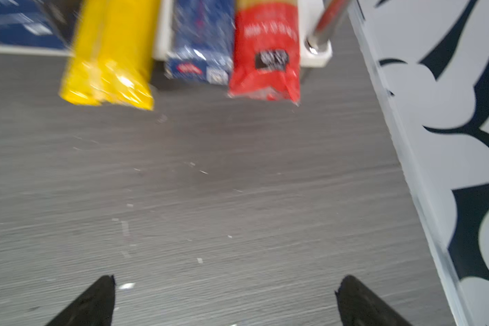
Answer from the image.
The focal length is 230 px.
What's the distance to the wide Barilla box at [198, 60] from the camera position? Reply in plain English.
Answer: The camera is separated from the wide Barilla box at [198, 60] by 0.229 m.
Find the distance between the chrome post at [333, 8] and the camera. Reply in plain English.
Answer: In camera coordinates, the chrome post at [333, 8] has a depth of 0.240 m.
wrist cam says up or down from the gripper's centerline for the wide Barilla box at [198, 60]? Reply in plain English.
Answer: In image space, the end effector points at the wide Barilla box at [198, 60] after moving up.
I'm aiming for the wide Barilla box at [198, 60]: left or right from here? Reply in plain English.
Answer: For alignment with the wide Barilla box at [198, 60], the direction of travel is left.
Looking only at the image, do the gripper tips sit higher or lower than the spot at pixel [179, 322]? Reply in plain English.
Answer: The gripper tips are higher in the image.
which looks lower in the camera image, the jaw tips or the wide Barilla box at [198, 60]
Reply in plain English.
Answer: In the camera image, the jaw tips appear lower than the wide Barilla box at [198, 60].
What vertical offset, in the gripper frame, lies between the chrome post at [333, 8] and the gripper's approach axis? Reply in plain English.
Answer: According to the wrist camera, the chrome post at [333, 8] sits relative to the claw's center line at 0.108 m up.
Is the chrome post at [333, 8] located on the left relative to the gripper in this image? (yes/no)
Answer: No.
